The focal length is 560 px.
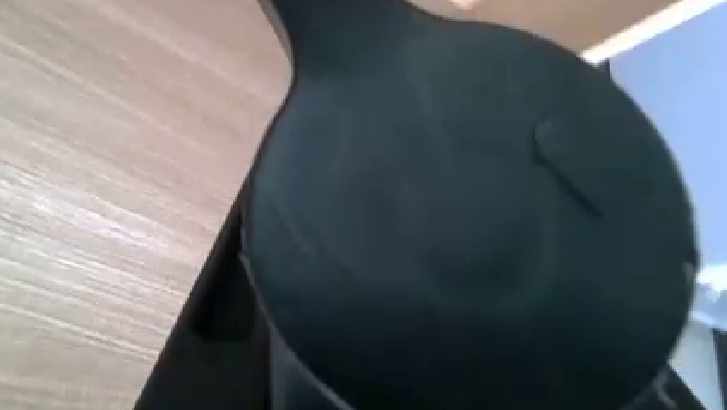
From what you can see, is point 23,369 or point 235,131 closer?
point 23,369

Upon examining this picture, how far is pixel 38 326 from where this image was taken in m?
0.284

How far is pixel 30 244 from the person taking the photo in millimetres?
292

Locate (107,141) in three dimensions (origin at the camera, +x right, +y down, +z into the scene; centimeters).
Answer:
(-15.8, -3.9, 33.4)

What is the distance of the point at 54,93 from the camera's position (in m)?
0.322

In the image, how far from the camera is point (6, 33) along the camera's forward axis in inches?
12.38

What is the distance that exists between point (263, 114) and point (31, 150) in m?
0.161

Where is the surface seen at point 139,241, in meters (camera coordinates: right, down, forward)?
(-0.136, 0.022, 0.330)

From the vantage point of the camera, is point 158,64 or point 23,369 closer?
point 23,369

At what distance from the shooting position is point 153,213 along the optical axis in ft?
1.117

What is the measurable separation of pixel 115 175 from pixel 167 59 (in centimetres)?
9.5

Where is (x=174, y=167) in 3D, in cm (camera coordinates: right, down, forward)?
(-12.4, -2.5, 35.7)

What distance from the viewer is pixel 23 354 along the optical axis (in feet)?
0.907

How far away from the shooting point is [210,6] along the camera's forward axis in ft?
1.344

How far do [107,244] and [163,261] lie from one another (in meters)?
0.035

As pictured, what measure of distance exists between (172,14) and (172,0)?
12 mm

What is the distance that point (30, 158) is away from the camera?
304 mm

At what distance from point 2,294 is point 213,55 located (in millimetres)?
213

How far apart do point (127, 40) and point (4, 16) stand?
7.3 cm

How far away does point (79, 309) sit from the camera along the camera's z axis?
29.9 cm
